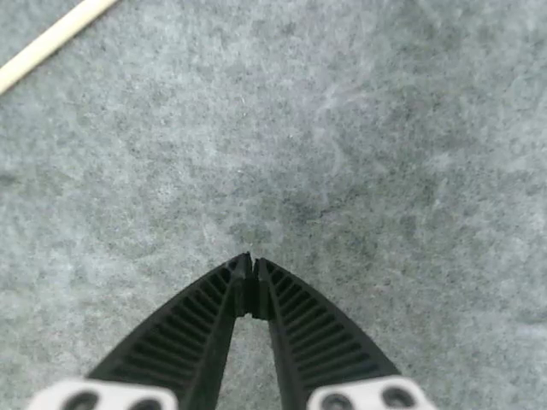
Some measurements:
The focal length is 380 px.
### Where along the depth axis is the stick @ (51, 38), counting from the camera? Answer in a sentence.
The stick @ (51, 38) is at a depth of 12.8 cm.

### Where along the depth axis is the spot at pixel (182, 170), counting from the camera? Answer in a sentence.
Along the camera's viewing axis, the spot at pixel (182, 170) is 13.5 cm out.

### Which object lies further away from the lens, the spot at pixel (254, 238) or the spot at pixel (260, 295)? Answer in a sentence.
Of the two, the spot at pixel (254, 238) and the spot at pixel (260, 295), the farther is the spot at pixel (254, 238).

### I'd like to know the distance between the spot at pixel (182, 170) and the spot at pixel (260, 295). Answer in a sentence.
The actual distance between the spot at pixel (182, 170) and the spot at pixel (260, 295) is close to 5.3 cm.

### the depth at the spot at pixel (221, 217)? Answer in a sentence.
By my estimate, the spot at pixel (221, 217) is 13.5 cm from the camera.

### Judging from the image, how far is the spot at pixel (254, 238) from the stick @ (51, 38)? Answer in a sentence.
The vector from the spot at pixel (254, 238) to the stick @ (51, 38) has a length of 9.5 cm.

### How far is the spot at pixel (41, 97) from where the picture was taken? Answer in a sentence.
The distance between the lens and the spot at pixel (41, 97) is 13.2 cm.

